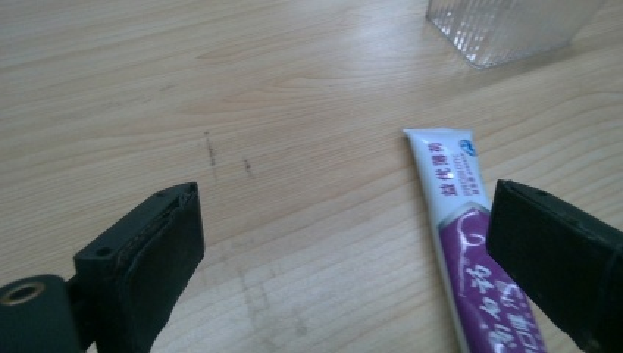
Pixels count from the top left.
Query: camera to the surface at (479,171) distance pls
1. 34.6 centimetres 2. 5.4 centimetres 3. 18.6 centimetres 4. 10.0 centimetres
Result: 3
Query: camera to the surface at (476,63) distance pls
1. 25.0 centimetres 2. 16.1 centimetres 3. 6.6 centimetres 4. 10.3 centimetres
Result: 1
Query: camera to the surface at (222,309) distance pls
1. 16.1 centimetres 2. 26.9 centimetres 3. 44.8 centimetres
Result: 1
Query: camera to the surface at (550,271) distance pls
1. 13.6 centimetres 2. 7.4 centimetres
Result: 2
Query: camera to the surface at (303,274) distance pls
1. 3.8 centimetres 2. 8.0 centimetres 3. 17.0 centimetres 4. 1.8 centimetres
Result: 3
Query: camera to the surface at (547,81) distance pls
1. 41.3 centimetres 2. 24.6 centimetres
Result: 2
